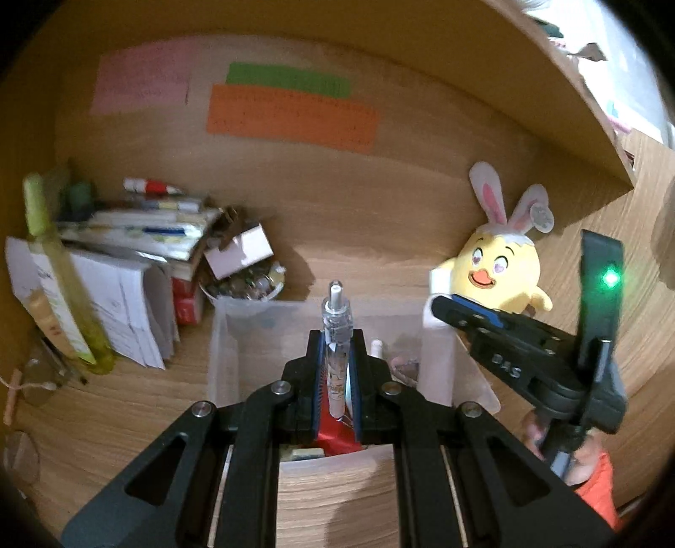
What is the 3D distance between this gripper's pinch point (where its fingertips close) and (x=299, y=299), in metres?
0.267

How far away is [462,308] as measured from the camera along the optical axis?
0.182 m

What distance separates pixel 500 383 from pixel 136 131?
23.91 inches

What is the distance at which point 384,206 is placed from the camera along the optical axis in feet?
1.188

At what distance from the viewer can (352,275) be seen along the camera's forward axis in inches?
16.57

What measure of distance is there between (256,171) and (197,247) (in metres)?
0.117

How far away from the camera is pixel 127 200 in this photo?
0.796ft

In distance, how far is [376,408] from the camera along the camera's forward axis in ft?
0.242

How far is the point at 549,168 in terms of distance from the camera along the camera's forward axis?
12.51 inches

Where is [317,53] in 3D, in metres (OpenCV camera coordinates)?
(-0.023, -0.251, 0.217)

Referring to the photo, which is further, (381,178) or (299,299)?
(299,299)

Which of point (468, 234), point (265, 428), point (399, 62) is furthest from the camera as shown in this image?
point (468, 234)

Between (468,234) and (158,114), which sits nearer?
(158,114)

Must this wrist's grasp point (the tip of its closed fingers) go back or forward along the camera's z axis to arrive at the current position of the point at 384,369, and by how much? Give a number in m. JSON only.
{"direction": "back", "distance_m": 0.037}

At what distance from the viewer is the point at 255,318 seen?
254mm

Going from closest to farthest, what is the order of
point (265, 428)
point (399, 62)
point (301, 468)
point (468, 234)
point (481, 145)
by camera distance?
point (265, 428) < point (301, 468) < point (399, 62) < point (481, 145) < point (468, 234)

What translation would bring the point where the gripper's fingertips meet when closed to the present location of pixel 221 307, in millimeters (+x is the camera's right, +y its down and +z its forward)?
(-109, -2, 95)

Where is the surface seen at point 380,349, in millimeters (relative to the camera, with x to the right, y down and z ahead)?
(54, 97, 314)

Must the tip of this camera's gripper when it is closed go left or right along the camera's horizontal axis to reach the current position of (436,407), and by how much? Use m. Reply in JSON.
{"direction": "right", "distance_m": 0.033}

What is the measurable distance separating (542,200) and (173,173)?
559 millimetres

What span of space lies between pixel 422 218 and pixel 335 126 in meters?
0.198

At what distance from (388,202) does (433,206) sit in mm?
80

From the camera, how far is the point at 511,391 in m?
0.298

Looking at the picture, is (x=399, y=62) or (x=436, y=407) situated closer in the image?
(x=436, y=407)

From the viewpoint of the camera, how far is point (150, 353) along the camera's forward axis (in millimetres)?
204

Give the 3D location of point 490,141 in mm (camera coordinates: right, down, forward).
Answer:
(244, -209, 323)

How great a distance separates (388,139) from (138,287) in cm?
32.3
